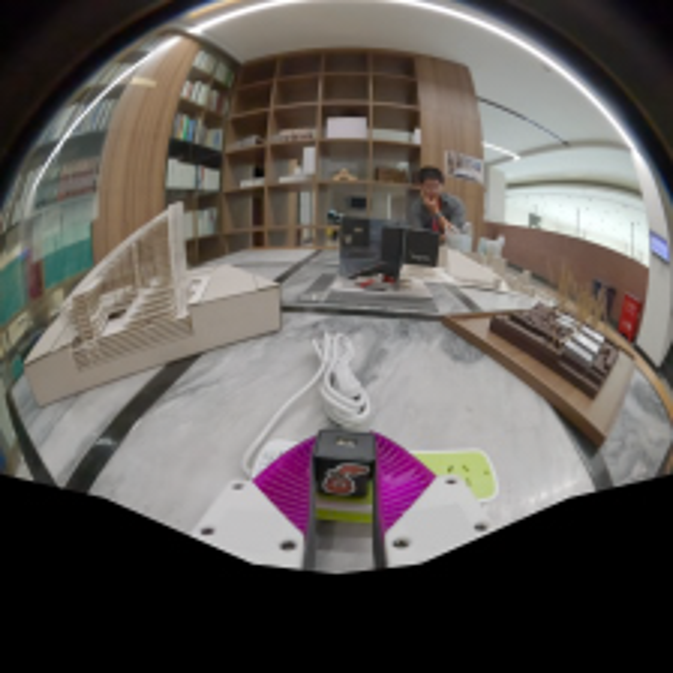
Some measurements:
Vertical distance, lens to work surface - 20.5 centimetres
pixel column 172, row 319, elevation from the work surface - 7.3 centimetres
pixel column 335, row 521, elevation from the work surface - 0.0 centimetres
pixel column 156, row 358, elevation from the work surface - 1.7 centimetres
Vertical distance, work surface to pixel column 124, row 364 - 2.6 centimetres
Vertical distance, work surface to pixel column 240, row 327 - 2.8 centimetres
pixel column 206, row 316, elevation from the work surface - 6.2 centimetres
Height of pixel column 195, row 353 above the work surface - 0.0 centimetres
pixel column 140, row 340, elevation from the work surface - 5.5 centimetres
